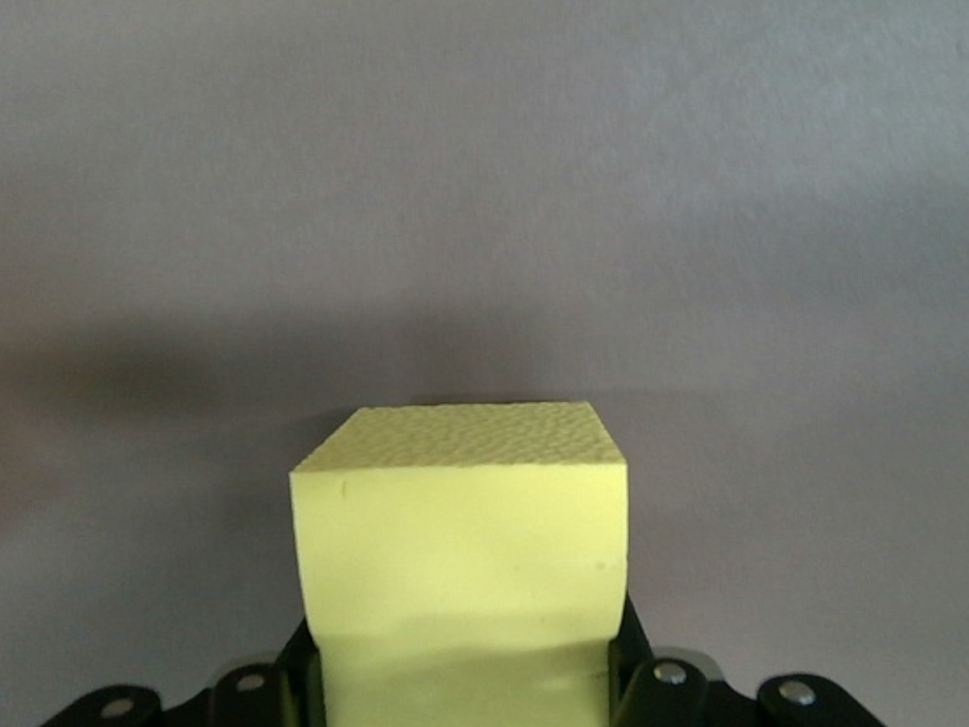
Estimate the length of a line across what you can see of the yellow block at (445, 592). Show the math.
Real size ≈ 6.0 cm
Edges: (302, 592), (624, 592)
Size in the image = 624 - 302 = 322 px
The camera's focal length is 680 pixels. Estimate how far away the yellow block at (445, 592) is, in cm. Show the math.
Depth = focal length · real size / size in the image = 680 · 6.0 / 322 = 12.7 cm
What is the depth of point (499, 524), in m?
0.124
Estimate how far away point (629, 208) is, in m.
0.185
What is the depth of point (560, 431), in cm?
15.3
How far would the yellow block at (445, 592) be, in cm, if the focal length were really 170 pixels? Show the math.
Depth = focal length · real size / size in the image = 170 · 6.0 / 322 = 3.2 cm
